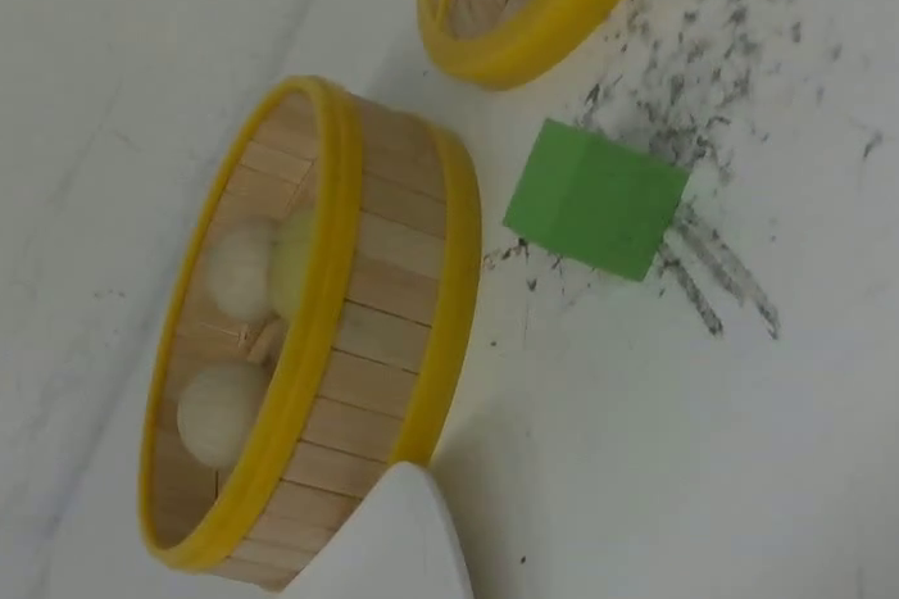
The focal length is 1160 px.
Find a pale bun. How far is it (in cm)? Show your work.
Pixel: (219, 411)
Edge pixels: (198, 461), (236, 359)
Size in the image = sqrt((236 - 198)^2 + (461 - 359)^2) = 109 px
Real size: about 5.1 cm
Distance = focal length * real size / size in the image = 1160 * 5.1 / 109 = 54.3 cm
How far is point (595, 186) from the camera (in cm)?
32.6
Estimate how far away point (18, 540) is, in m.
1.142
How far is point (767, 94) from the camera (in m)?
0.312
